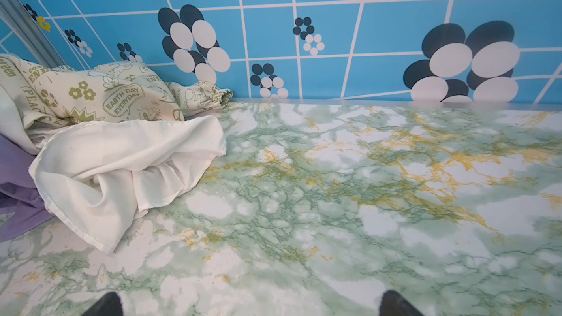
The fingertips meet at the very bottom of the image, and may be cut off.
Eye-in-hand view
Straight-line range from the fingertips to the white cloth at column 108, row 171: 36.0 cm.
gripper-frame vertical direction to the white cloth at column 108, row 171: Down.
